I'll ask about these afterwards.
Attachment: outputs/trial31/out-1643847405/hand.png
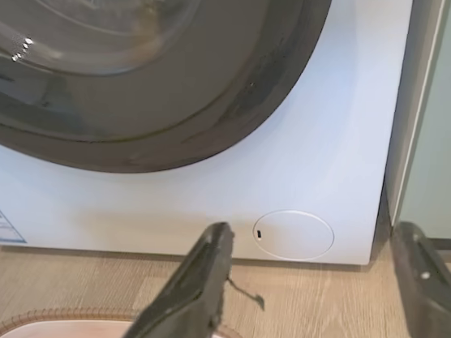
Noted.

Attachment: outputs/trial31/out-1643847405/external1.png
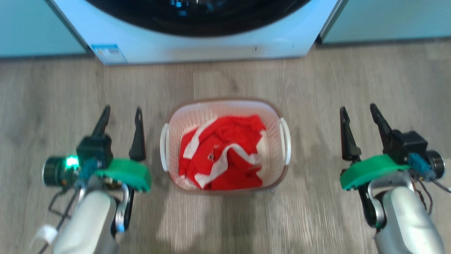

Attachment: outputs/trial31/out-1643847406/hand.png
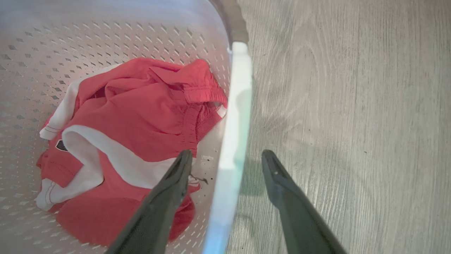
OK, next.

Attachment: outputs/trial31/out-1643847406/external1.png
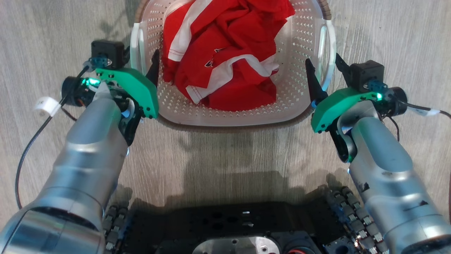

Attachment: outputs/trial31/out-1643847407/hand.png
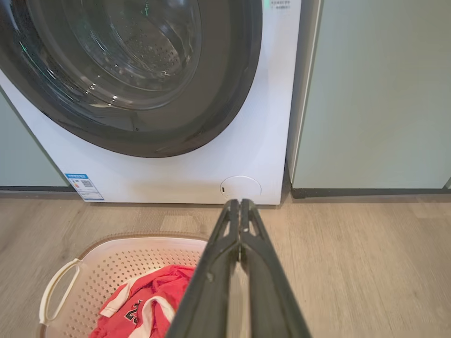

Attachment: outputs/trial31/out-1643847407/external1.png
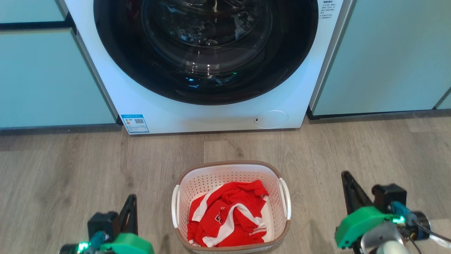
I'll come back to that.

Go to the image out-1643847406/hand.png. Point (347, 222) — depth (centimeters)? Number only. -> 20.4
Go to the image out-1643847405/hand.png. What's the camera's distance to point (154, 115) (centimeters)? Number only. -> 40.9
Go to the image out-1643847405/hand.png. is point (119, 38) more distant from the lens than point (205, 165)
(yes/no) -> No
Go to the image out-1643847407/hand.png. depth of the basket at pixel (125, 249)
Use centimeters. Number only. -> 49.5
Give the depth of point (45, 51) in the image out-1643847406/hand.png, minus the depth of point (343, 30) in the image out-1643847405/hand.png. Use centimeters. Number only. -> -15.0
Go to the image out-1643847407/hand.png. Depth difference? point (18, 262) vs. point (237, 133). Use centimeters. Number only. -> 12.9
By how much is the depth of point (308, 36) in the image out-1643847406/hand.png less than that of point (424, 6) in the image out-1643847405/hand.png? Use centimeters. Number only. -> 8.4
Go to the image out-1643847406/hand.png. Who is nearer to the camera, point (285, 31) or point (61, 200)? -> point (61, 200)
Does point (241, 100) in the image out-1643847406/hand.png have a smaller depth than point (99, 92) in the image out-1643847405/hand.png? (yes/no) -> Yes
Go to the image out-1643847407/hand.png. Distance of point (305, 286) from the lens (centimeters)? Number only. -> 51.3
